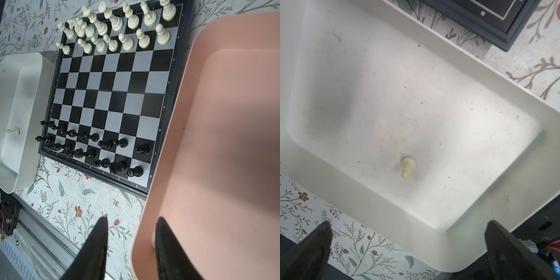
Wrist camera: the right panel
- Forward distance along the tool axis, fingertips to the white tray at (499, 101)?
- Approx. 3.1 inches
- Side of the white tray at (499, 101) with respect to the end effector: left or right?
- Right
